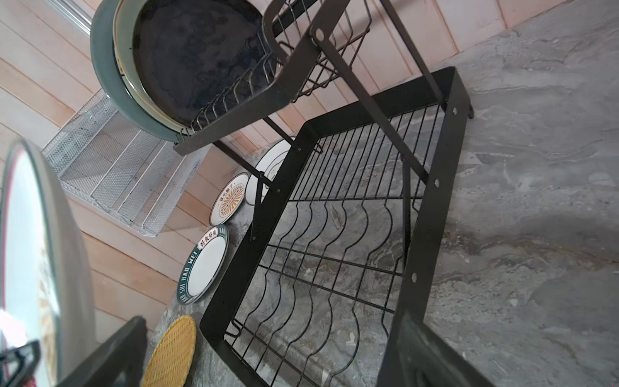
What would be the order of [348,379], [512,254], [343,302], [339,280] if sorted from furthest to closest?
[339,280], [343,302], [348,379], [512,254]

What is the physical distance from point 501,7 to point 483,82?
0.128 metres

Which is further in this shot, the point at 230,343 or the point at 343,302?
the point at 230,343

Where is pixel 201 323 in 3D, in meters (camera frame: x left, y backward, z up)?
(0.170, -0.388, -0.189)

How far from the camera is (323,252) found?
0.410m

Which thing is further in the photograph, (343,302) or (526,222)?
(343,302)

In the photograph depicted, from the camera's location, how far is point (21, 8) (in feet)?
1.798

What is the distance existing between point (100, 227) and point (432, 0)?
0.874 meters

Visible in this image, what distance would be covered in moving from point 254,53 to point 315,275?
1.022 feet

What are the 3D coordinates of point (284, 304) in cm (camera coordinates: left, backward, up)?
(4.2, -40.4, -16.0)

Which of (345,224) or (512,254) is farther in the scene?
(345,224)

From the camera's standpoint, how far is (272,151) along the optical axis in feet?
2.491

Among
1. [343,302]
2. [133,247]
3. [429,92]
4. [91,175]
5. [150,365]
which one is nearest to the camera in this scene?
[150,365]

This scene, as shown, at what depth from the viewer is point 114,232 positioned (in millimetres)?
659

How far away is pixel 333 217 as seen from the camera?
43.8 cm

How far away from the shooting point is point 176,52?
288 mm

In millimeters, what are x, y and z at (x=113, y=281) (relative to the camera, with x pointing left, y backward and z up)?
(537, -648, -227)

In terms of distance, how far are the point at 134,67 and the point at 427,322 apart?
0.394 m

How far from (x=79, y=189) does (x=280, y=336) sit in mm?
584

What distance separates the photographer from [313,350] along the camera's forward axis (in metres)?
0.331

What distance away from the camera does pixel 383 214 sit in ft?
1.233

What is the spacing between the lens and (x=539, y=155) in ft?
0.965

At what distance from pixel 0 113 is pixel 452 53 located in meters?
0.985
